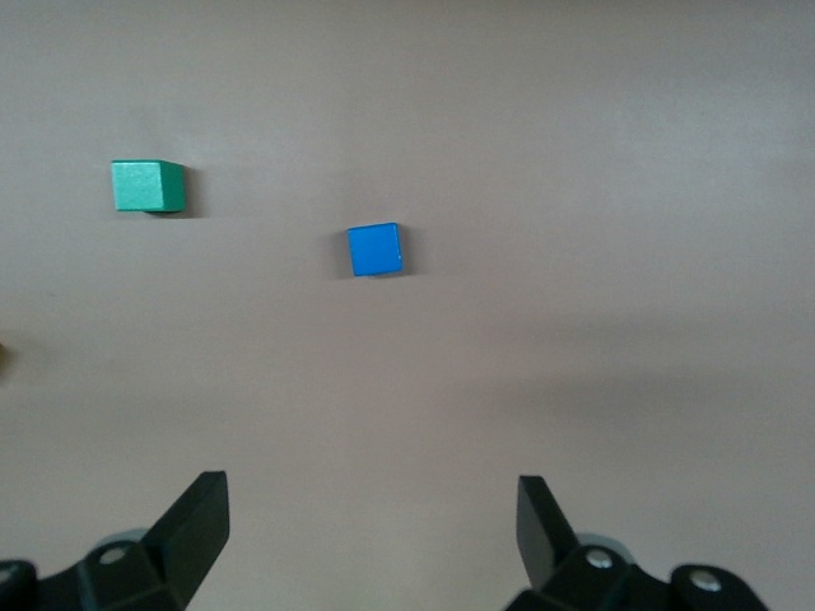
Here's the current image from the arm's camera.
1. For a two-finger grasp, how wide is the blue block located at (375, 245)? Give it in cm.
approximately 5.2 centimeters
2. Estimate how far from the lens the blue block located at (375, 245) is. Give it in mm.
approximately 505 millimeters
